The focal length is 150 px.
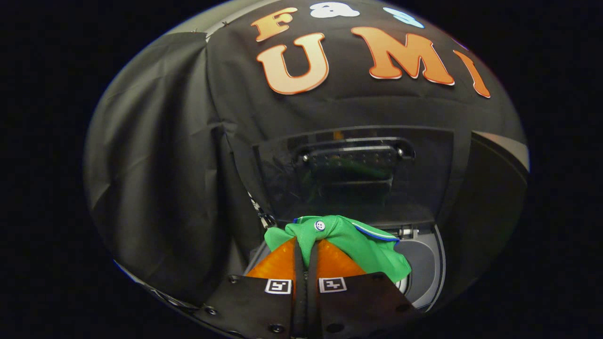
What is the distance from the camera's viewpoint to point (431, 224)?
167 millimetres

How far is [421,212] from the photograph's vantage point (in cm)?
16.8

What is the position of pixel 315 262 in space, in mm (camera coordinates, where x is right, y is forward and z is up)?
(7, 89, -67)

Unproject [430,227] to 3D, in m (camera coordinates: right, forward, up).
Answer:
(0.195, 0.169, -0.092)

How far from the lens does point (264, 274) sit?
0.073 meters

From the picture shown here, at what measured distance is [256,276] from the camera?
0.229 feet

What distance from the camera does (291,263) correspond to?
0.291 ft

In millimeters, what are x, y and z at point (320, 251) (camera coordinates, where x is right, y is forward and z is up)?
(11, 105, -66)

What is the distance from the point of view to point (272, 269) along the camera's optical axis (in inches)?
3.14

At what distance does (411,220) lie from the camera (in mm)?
175

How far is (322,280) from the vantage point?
0.207 ft

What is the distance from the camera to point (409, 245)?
0.560ft
